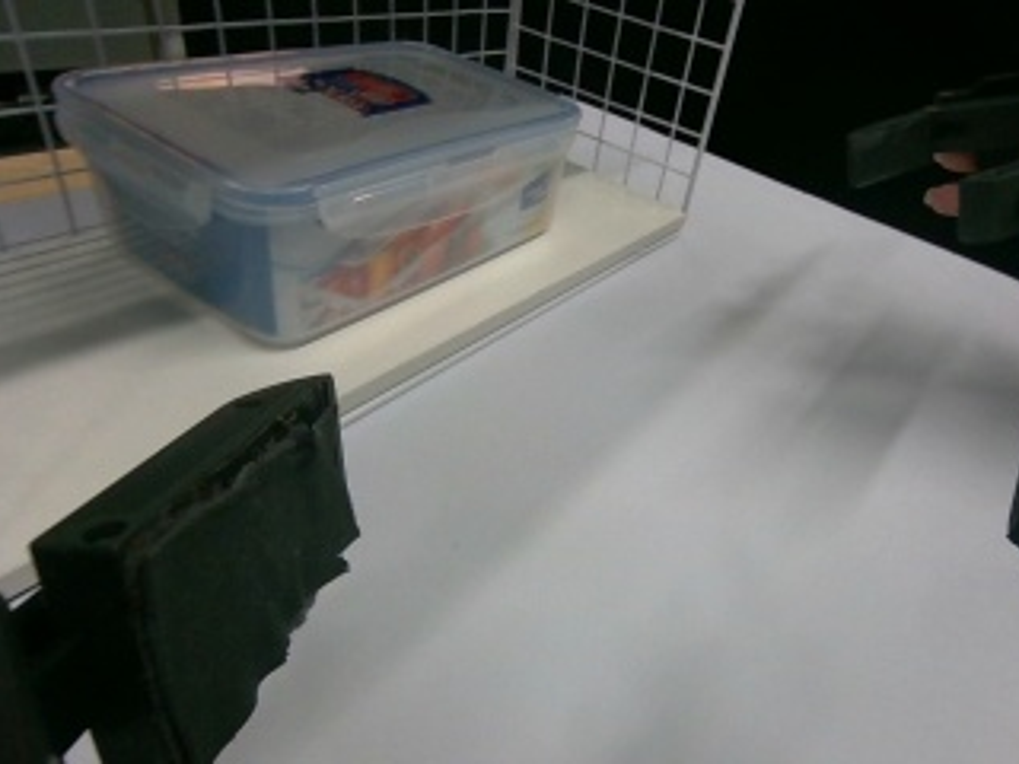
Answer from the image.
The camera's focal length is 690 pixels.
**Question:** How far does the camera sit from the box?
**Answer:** about 234 mm

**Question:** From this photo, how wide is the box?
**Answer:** about 190 mm

